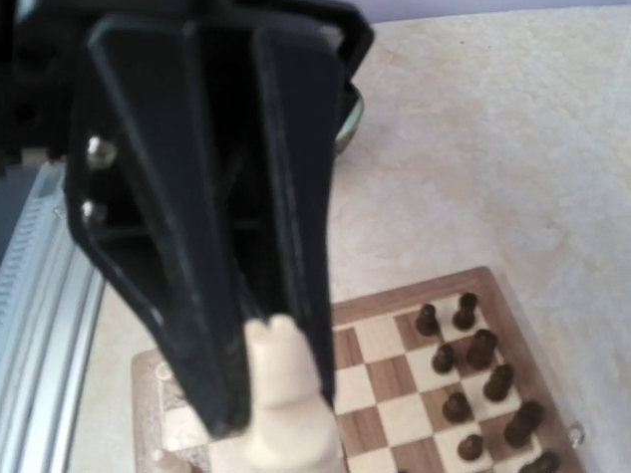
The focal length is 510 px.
[request] Compare the spot at (601,23) with the spot at (72,148): which one is closer to the camera?
[reply] The spot at (72,148), by the look of it.
[request] What's the camera's distance to the spot at (545,86)?
[reply] I'd say 21.5 inches.
[request] What distance is the spot at (90,128) from the camera at?
[reply] The camera is 3.8 inches from the spot at (90,128).
[request] If I'm looking through this camera, how far away is the spot at (304,114)?
[reply] About 4.1 inches from the camera.
[request] Camera-to-spot at (579,43) range?
[reply] Close to 23.3 inches.
[request] Let me know the depth of the spot at (420,459).
[reply] Depth: 11.9 inches.
[request] How far do you reckon the spot at (72,148) is from the spot at (545,86)?
[reply] That's roughly 22.2 inches.
